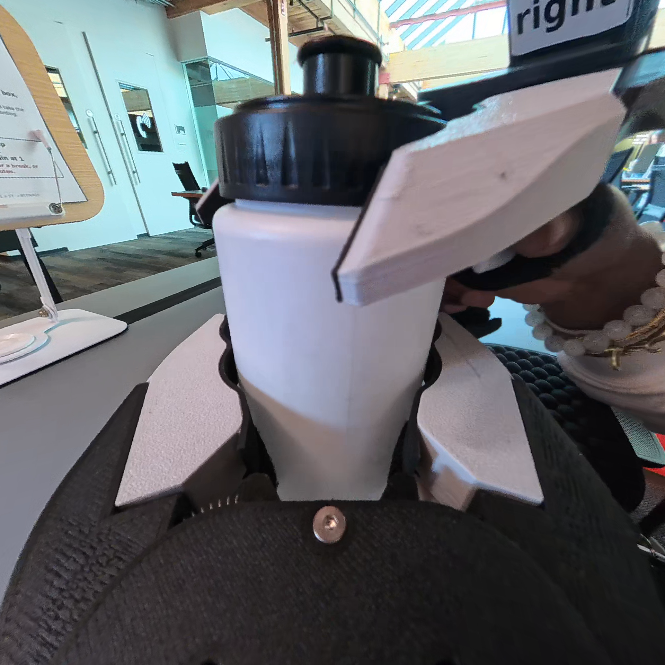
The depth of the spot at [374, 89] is 6.6cm.
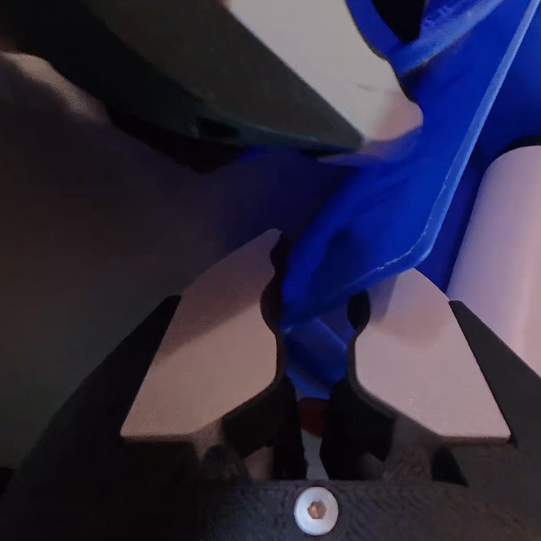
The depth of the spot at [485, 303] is 19.0cm.
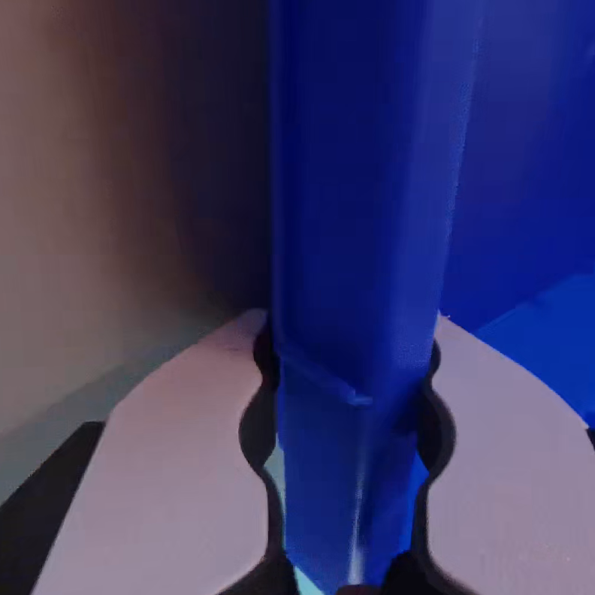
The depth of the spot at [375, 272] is 9.3cm.
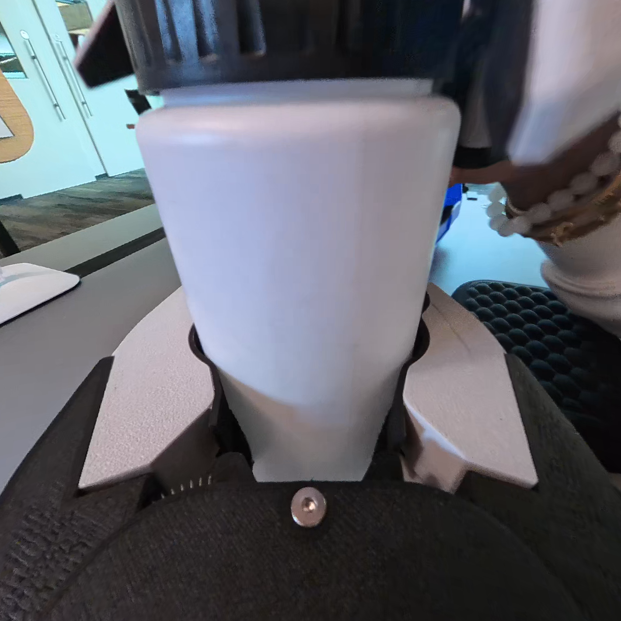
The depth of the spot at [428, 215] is 6.1cm.
